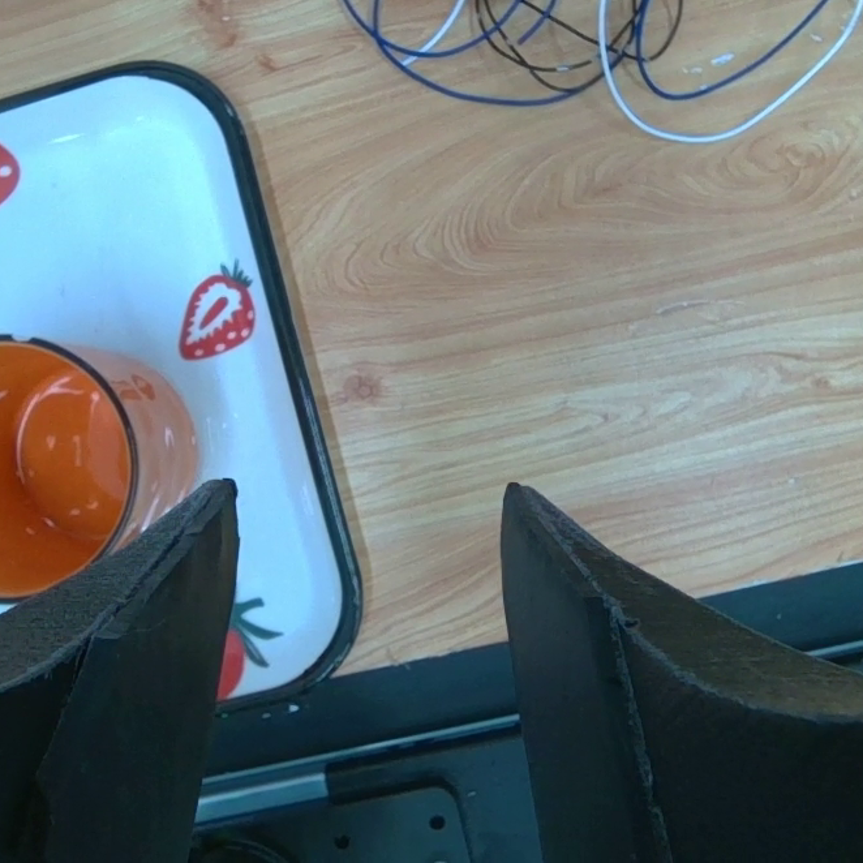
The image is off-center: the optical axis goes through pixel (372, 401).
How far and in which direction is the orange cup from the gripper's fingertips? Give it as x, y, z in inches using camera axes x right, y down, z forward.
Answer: (-5.4, -0.1, 8.0)
